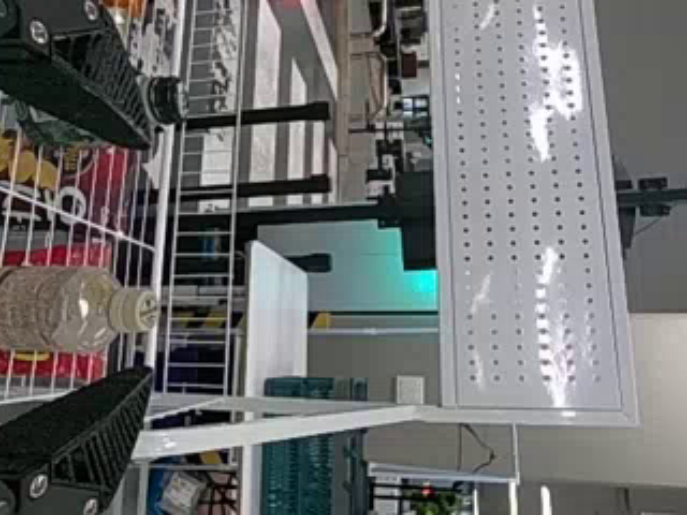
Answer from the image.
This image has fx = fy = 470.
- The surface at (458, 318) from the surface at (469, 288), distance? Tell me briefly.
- Around 3.4 cm.
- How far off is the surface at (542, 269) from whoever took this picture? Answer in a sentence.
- The camera is 49.2 cm from the surface at (542, 269).
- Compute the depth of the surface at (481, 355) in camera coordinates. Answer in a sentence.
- The camera is 48.3 cm from the surface at (481, 355).
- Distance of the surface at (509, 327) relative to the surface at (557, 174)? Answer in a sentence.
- I'd say 17.5 cm.
